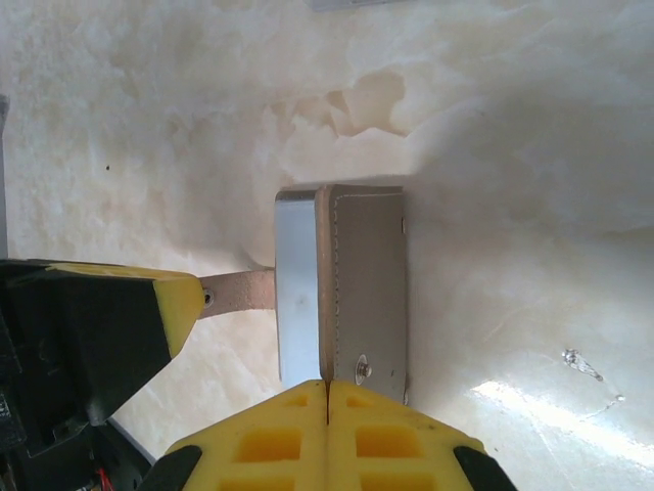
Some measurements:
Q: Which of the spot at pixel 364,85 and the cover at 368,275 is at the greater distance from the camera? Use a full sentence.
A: Ranking the spot at pixel 364,85 and the cover at 368,275 by depth, the farther comes out as the spot at pixel 364,85.
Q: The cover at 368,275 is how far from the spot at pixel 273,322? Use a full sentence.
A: The distance separating the spot at pixel 273,322 and the cover at 368,275 is roughly 0.105 m.
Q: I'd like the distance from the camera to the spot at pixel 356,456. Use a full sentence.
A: The spot at pixel 356,456 has a depth from the camera of 0.062 m.
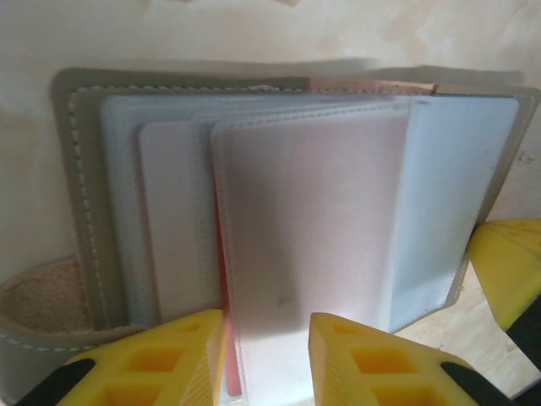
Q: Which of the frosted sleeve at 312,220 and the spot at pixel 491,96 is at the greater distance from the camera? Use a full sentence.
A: Ranking the frosted sleeve at 312,220 and the spot at pixel 491,96 by depth, the farther comes out as the spot at pixel 491,96.
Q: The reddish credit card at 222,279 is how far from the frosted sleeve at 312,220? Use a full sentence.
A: The distance separating the frosted sleeve at 312,220 and the reddish credit card at 222,279 is roughly 0.029 m.
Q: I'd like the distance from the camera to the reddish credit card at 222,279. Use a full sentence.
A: The reddish credit card at 222,279 has a depth from the camera of 0.087 m.
